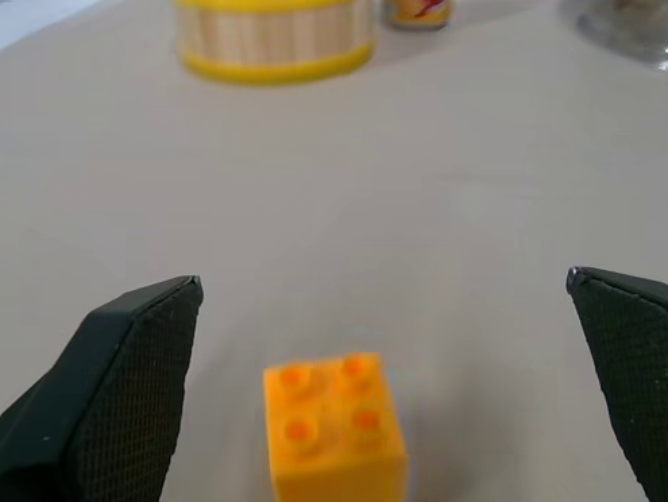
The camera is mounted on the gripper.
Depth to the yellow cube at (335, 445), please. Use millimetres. Somewhere near 126mm.
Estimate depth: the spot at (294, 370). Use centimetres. Close to 14.0cm.
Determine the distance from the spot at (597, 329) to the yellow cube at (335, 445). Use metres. roughly 0.065m
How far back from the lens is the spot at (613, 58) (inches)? I'd estimate 17.2in.
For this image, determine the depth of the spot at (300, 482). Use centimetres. Looks like 12.4cm.
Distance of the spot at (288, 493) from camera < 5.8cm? No
